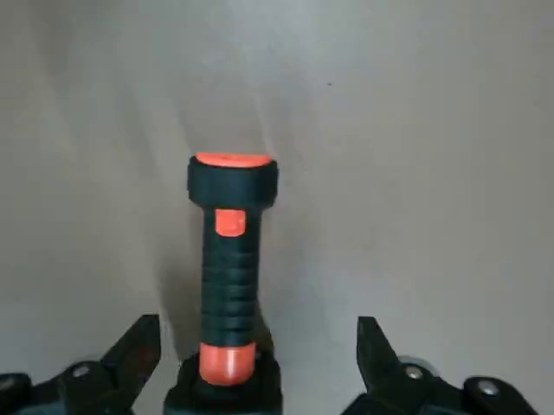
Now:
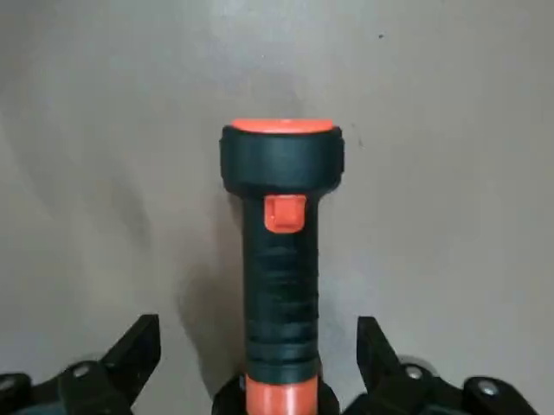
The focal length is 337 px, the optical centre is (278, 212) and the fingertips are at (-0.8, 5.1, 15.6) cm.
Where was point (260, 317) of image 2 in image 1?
[211, 296]
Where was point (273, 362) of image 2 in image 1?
[219, 330]
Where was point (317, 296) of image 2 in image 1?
[256, 282]
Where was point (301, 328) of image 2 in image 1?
[240, 306]
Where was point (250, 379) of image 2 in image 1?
[203, 343]
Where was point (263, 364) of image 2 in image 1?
[212, 331]
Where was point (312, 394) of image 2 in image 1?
[250, 357]
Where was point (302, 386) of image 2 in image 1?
[240, 349]
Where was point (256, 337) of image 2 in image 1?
[207, 311]
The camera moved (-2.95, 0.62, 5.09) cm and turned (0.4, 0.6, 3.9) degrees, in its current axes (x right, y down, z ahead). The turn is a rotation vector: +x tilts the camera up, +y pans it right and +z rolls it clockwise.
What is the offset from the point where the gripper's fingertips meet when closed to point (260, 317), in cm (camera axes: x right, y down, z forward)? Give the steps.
In image 1: (211, 296)
Lens distortion: small
Without the rotation = (211, 296) rotated by (-0.4, -0.6, -3.9) degrees = (213, 303)
Disparity in x = 213 - 260 = -47 px
Pixels from centre = 213 - 278 = -65 px
Depth = (focal length * move right - pixels from centre * move ahead) / disparity = (337 * (-2.95) - (-65) * 5.09) / (-47) = (-994.15 - (-330.85)) / (-47) = -663.3 / (-47) = 14.1 cm
Right of the camera = (x - centre x) * depth / focal length = (260 - 278) * 14.1 / 337 = -0.8 cm
Down from the camera = (y - centre y) * depth / focal length = (317 - 212) * 14.1 / 337 = 4.4 cm
From the fingertips = (right, down, depth) - fingertips = (-0.8, 4.4, 14.1) - (-0.8, 5.1, 15.6) = (0.0, -0.7, -1.5) cm
Is that point where the fingertips would close? yes
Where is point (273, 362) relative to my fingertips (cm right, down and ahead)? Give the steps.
In image 1: (219, 330)
Lens distortion: small
Without the rotation = (219, 330) rotated by (-0.4, -0.6, -3.9) degrees = (223, 337)
Disparity in x = 223 - 273 = -50 px
Pixels from centre = 223 - 278 = -55 px
Depth = (focal length * move right - pixels from centre * move ahead) / disparity = (337 * (-2.95) - (-55) * 5.09) / (-50) = (-994.15 - (-279.95)) / (-50) = -714.2 / (-50) = 14.3 cm
Right of the camera = (x - centre x) * depth / focal length = (273 - 278) * 14.3 / 337 = -0.2 cm
Down from the camera = (y - centre y) * depth / focal length = (362 - 212) * 14.3 / 337 = 6.4 cm
From the fingertips = (right, down, depth) - fingertips = (-0.2, 6.4, 14.3) - (-0.8, 5.1, 15.6) = (0.6, 1.3, -1.3) cm
Is that point where the fingertips would close? maybe
